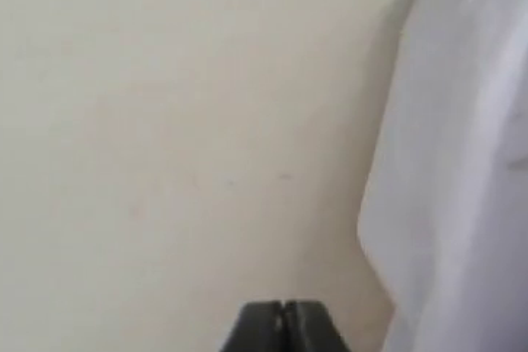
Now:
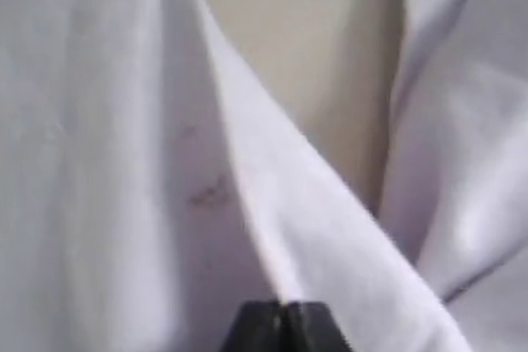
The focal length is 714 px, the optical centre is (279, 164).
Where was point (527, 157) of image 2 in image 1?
out of view
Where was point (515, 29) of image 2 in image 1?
out of view
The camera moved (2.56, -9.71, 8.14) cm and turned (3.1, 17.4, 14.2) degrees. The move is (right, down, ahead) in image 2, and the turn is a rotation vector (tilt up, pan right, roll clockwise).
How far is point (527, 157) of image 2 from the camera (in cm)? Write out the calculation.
Match in image 1: out of view, so can't triangulate
Depth ≈ 14.9 cm
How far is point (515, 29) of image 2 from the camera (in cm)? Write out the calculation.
Match in image 1: out of view, so can't triangulate
Depth ≈ 15.3 cm
